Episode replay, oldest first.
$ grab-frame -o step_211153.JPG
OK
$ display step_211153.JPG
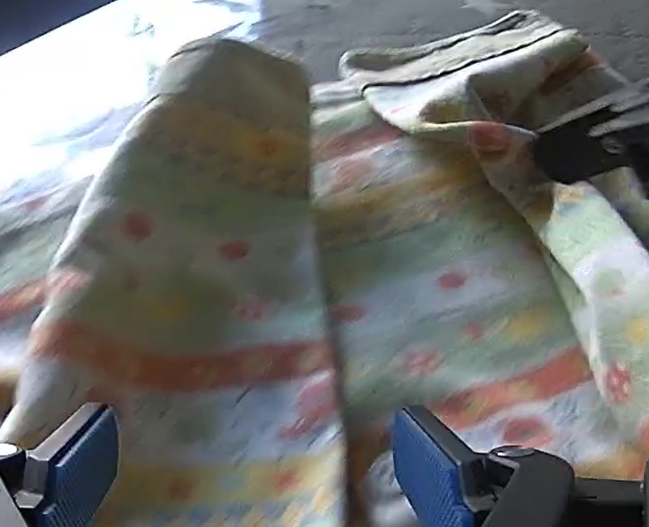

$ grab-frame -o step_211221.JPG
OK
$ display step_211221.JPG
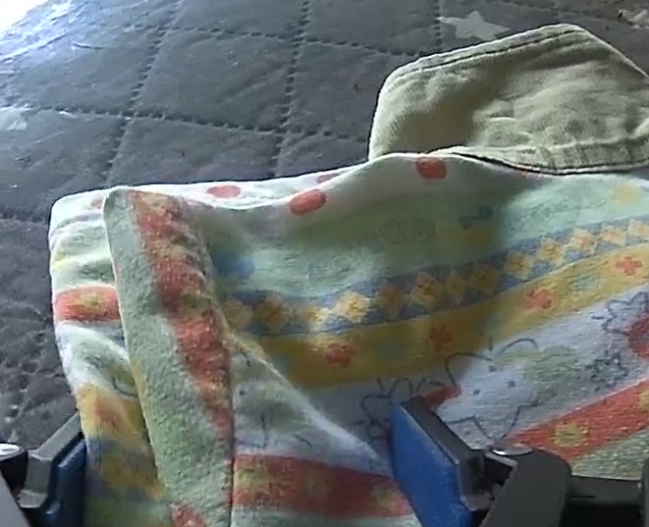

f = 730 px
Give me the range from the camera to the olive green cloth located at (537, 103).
approximately 23.8 centimetres
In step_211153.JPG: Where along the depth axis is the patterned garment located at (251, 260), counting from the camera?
approximately 23.1 centimetres
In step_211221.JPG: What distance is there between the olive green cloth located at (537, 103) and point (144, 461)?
approximately 17.5 centimetres
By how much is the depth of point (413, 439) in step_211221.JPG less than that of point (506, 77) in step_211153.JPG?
13.7 centimetres
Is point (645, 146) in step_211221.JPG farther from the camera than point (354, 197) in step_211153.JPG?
no
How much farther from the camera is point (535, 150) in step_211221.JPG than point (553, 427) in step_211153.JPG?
3.5 centimetres
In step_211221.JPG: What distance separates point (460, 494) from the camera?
approximately 10.5 centimetres
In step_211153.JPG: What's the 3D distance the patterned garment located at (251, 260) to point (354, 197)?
approximately 5.0 centimetres
